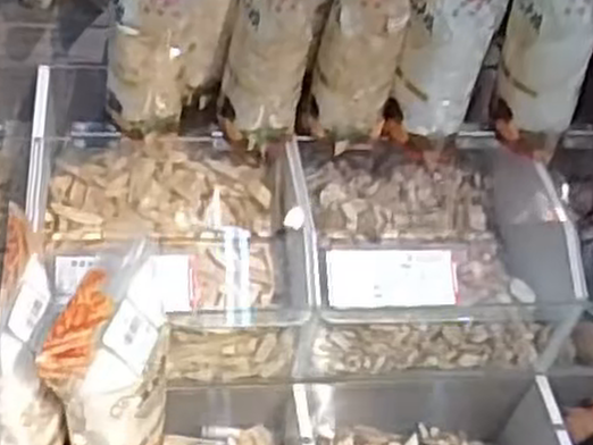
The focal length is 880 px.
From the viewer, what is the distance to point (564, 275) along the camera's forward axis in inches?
26.69

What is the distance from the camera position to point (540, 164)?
0.710 metres

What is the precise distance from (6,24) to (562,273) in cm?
50.3

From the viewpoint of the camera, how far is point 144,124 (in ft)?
2.167

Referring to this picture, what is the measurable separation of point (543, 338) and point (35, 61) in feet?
1.531

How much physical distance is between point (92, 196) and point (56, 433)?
8.08 inches

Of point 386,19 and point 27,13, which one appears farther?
point 27,13

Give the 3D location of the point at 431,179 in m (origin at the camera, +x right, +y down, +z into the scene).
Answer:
(0.119, -0.038, 0.798)

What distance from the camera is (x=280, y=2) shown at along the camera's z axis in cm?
58.5

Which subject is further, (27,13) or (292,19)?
(27,13)

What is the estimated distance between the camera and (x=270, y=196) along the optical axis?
708mm

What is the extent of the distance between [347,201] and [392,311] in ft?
0.450

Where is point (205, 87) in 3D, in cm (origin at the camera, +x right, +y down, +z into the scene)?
(-7.3, -10.7, 69.4)

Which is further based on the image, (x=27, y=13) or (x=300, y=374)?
(x=27, y=13)

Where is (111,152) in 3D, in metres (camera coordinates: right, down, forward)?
(-0.154, -0.058, 0.725)

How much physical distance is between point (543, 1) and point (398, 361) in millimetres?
286

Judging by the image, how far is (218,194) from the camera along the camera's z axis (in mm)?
706

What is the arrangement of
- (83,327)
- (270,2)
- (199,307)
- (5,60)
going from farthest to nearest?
(5,60) > (199,307) > (270,2) > (83,327)

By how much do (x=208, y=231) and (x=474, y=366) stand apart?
0.756 ft

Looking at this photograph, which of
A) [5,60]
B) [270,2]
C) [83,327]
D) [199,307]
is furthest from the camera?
[5,60]

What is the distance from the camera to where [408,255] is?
2.128 ft

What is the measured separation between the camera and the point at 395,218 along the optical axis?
76.5 centimetres

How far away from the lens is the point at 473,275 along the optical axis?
28.38 inches
